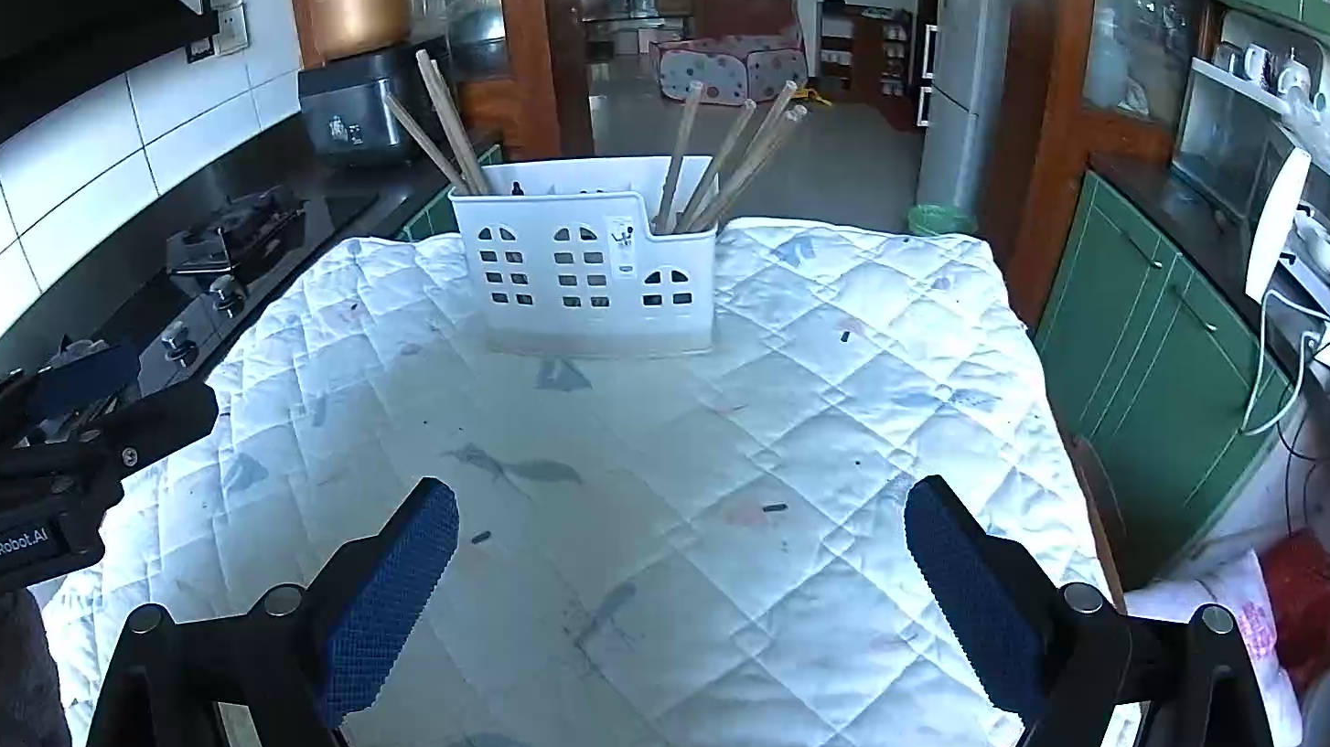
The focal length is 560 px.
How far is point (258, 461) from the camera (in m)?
0.356
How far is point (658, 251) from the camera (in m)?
0.396
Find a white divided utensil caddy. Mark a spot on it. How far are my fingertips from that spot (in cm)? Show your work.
Where the fingertips would meet: at (681, 481), depth ≈ 12.9 cm
White divided utensil caddy: at (569, 271), depth ≈ 40.8 cm
Forward = object depth − fingertip depth = 40.8 − 12.9 = 27.9 cm
Right of the fingertips ≈ -8.0 cm
Down from the fingertips ≈ -7.7 cm
Straight-line distance = √(forward² + right² + down²) = √(27.9² + (-8.0)² + (-7.7)²) = 30.0 cm
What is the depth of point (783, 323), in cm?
47.8
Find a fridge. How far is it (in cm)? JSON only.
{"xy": [965, 72], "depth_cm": 168.5}
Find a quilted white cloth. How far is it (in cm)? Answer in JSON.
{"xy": [681, 642], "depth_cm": 26.0}
